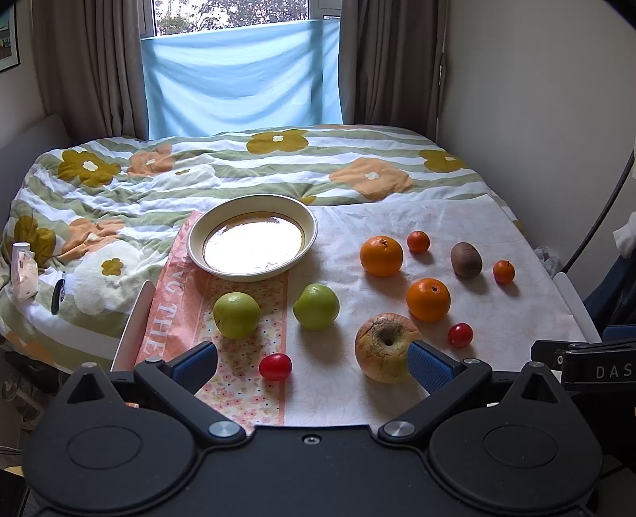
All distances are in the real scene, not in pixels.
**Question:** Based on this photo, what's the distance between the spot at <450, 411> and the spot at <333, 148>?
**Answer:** about 120.6 cm

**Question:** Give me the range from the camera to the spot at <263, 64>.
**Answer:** about 129.7 cm

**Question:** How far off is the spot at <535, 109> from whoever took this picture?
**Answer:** about 72.3 cm

